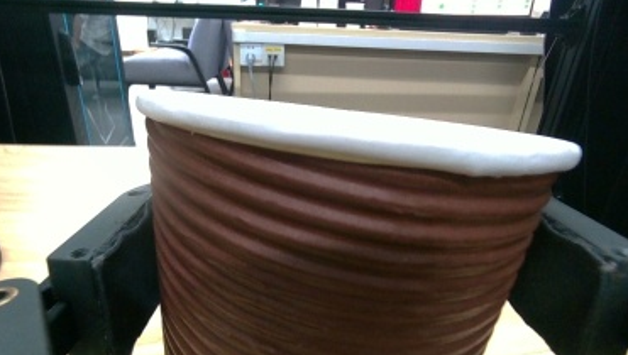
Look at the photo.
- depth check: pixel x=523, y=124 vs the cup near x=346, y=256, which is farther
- pixel x=523, y=124
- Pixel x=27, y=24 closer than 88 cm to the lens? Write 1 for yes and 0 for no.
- 0
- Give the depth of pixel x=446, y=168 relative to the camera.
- about 5 cm
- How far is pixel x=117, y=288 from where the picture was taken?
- about 6 cm
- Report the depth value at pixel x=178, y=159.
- about 6 cm
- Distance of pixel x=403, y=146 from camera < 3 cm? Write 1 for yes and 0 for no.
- 0
